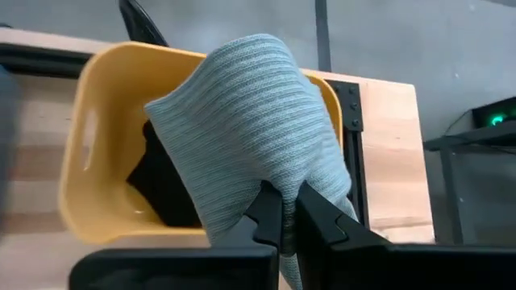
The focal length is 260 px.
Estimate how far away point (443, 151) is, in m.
1.126
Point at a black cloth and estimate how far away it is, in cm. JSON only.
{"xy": [166, 189], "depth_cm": 24.9}
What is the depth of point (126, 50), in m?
0.193
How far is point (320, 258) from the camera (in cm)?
6.4
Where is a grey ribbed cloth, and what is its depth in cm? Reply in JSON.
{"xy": [270, 173], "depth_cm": 9.4}
